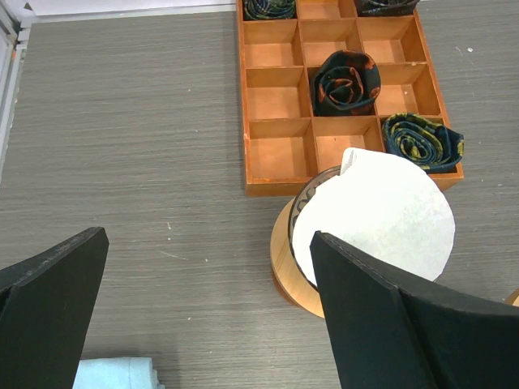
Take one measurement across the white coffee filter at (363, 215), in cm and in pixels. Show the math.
Real size ≈ 10.9 cm
Edges: (288, 220), (451, 210)
Apparent size = √((451 - 288)² + (220 - 210)²) = 163 px
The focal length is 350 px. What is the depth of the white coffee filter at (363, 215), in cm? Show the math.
Depth = focal length · real size / apparent size = 350 · 10.9 / 163 = 23.4 cm
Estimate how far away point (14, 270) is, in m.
0.096
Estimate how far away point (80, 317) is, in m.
0.121
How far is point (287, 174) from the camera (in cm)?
47.3
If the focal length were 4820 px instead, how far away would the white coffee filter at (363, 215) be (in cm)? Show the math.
Depth = focal length · real size / apparent size = 4820 · 10.9 / 163 = 322.3 cm
